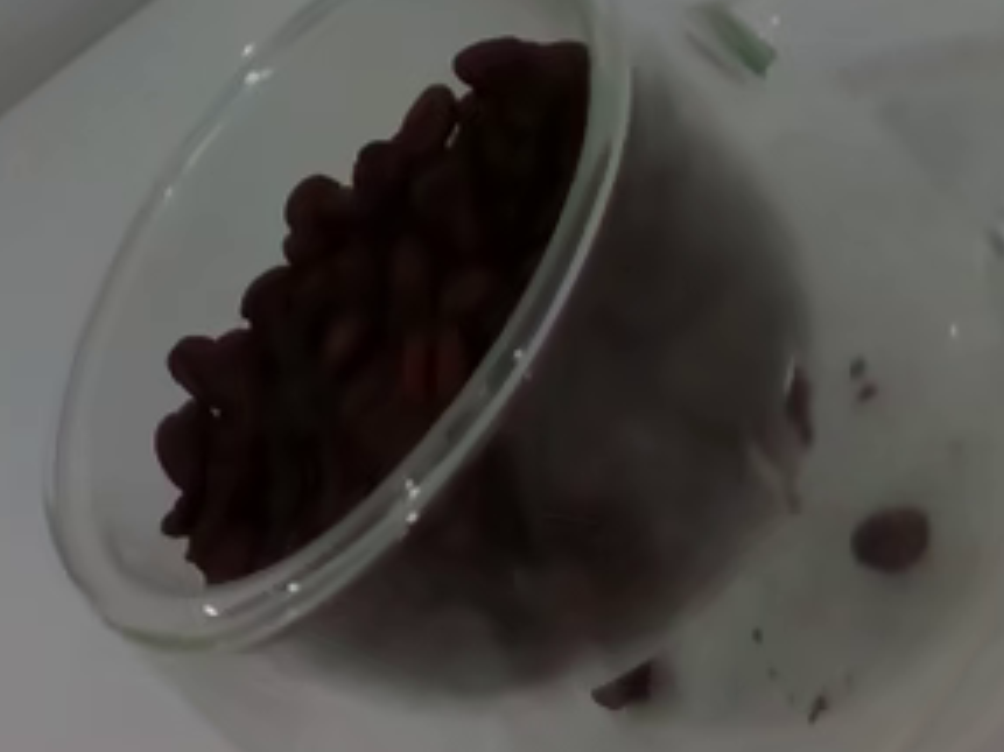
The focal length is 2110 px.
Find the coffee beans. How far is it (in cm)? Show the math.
Position in the image: (372, 285)
Edge pixels: (185, 543), (561, 46)
Apparent size = √((561 − 185)² + (543 − 46)²) = 623 px
Physical size ≈ 6.7 cm
Depth = focal length × physical size ÷ apparent size = 2110 × 6.7 ÷ 623 = 22.7 cm
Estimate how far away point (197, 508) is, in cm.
22.8
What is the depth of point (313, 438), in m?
0.225
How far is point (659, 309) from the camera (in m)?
0.193
